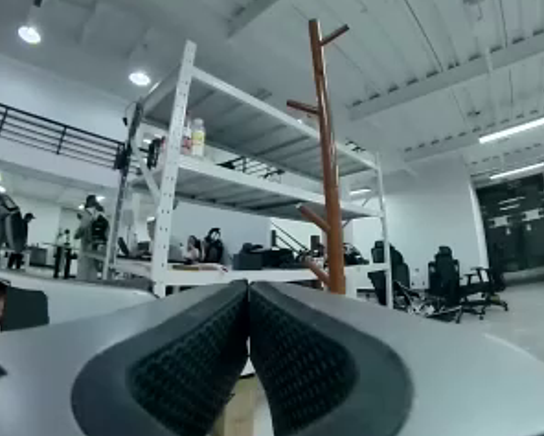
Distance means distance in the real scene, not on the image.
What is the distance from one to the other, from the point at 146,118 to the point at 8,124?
18.302 ft

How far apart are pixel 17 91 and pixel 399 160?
7997mm

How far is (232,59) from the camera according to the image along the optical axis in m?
2.299

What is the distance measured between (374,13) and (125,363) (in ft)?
8.336

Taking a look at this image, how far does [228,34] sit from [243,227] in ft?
11.233

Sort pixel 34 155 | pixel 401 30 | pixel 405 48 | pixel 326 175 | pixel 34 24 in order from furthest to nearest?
pixel 34 155, pixel 34 24, pixel 405 48, pixel 401 30, pixel 326 175

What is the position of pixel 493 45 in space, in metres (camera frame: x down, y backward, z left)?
(-1.532, -2.010, -2.270)

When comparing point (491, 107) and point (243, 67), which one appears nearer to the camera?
point (243, 67)

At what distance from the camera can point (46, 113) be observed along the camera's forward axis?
4523 mm

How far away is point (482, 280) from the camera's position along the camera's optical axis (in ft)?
15.364

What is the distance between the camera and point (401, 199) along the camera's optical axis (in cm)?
587.4

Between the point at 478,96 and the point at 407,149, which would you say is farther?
the point at 407,149

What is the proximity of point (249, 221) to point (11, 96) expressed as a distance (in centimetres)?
575.0

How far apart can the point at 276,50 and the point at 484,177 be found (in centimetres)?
534.1

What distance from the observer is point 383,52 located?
2.257m

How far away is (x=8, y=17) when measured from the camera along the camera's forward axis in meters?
2.964

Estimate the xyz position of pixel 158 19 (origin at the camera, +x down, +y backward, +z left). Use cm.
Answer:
(-155.3, -171.9, 90.9)

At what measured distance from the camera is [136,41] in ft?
12.082

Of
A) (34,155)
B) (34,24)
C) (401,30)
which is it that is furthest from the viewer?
(34,155)

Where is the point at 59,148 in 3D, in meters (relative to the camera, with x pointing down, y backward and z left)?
(-1.248, -4.791, 4.497)

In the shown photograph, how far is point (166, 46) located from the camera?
380.3cm

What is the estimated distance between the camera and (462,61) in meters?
2.313
